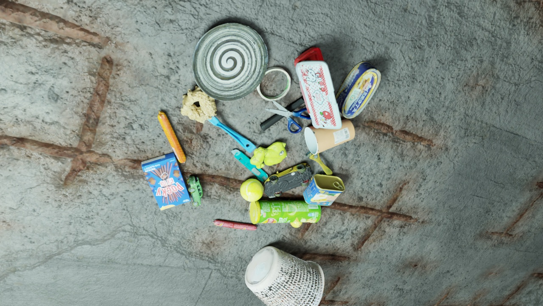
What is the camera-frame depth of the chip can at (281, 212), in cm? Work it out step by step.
Opposite edges: (249, 212), (321, 210)
Physical size parallel to the image plane: about 21.8 cm
Apparent size = sqrt((321 - 249)^2 + (212 - 210)^2) = 72 px
Focal length: about 390 px
Distance = focal length * physical size / apparent size = 390 * 21.8 / 72 = 118.1 cm
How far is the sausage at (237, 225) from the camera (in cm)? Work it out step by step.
Opposite edges: (213, 222), (256, 228)
Physical size parallel to the image plane: about 13.5 cm
Apparent size = sqrt((256 - 213)^2 + (228 - 222)^2) = 43 px
Distance = focal length * physical size / apparent size = 390 * 13.5 / 43 = 122.4 cm
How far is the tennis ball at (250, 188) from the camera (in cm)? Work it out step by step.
Opposite edges: (239, 190), (263, 190)
Physical size parallel to the image plane: about 6.7 cm
Apparent size = 263 - 239 = 24 px
Distance = focal length * physical size / apparent size = 390 * 6.7 / 24 = 108.9 cm
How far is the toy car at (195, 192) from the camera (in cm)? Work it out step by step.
Opposite edges: (191, 175), (199, 205)
Physical size parallel to the image plane: about 8.5 cm
Apparent size = sqrt((199 - 191)^2 + (205 - 175)^2) = 31 px
Distance = focal length * physical size / apparent size = 390 * 8.5 / 31 = 106.9 cm
